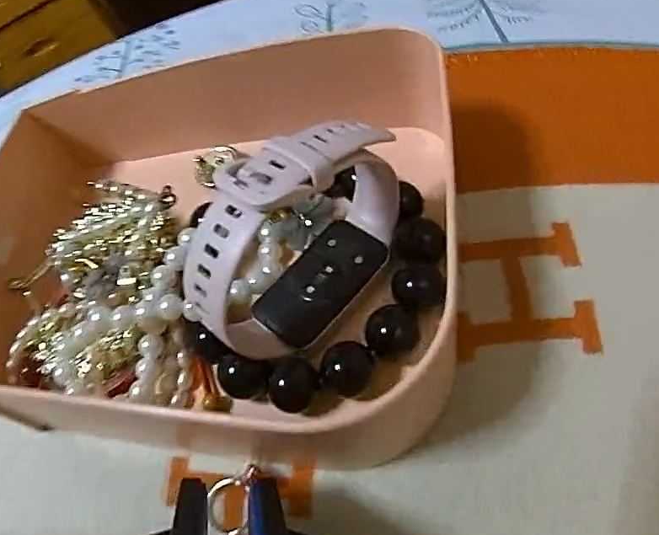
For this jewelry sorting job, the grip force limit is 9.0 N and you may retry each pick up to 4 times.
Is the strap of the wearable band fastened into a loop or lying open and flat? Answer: Fastened into a loop
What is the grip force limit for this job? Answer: 9.0 N
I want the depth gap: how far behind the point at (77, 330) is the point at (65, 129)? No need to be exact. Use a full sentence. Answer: Along the optical axis, the point at (65, 129) lies beyond the point at (77, 330) by 0.07 m.
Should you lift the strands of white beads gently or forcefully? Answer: Gently
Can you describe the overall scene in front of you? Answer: A peach-coloured open container holds a smartwatch-style band, large black beads, white pearl-like beads and shiny gold-toned jewelry. It rests on a cream and orange patterned cloth. A small metal ring is at the tips of the gripper.
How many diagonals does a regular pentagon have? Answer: A regular pentagon has five diagonals.
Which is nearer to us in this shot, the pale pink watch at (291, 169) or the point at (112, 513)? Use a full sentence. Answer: Checking the pale pink watch at (291, 169) against the point at (112, 513), the one with less depth is the pale pink watch at (291, 169).
